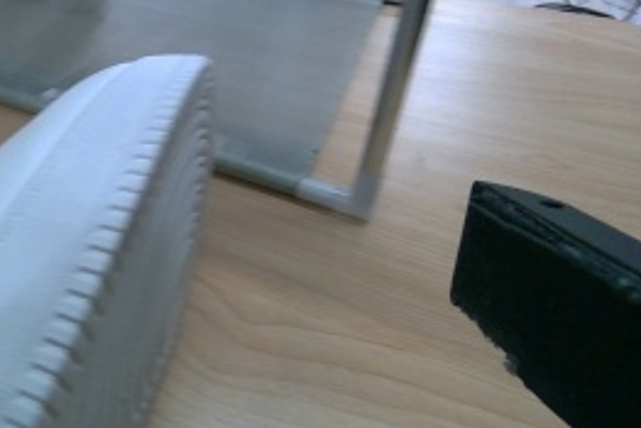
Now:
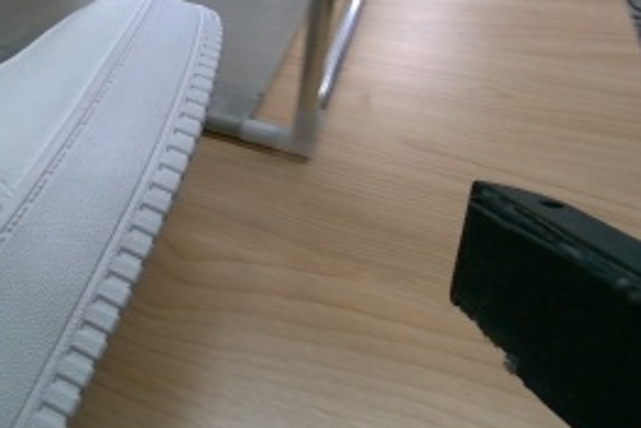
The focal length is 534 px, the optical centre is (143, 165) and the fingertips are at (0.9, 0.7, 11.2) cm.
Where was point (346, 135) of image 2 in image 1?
[403, 199]
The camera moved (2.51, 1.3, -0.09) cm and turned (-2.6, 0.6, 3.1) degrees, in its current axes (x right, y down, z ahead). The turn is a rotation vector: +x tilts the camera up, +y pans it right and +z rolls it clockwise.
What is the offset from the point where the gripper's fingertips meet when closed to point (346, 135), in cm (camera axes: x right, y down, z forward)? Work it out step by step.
Match in image 1: (403, 199)
Lens distortion: small
With the camera's turn undone = (403, 199) rotated by (2.6, -0.6, -3.1) degrees = (397, 161)
Parallax in x = 397 - 346 = 51 px
Pixels from centre = 397 - 143 = 254 px
Depth = (focal length * move right - pixels from centre * move ahead) / parallax = (534 * 2.51 - 254 * (-0.09)) / 51 = (1340.34 - (-22.86)) / 51 = 1363.2 / 51 = 26.7 cm
Right of the camera = (x - centre x) * depth / focal length = (346 - 143) * 26.7 / 534 = 10.1 cm
Down from the camera = (y - centre y) * depth / focal length = (135 - 165) * 26.7 / 534 = -1.5 cm
Offset = (right, down, depth) - fingertips = (10.1, -1.5, 26.7) - (0.9, 0.7, 11.2) = (9.2, -2.2, 15.5) cm
Would closing now pinch that exact spot? no
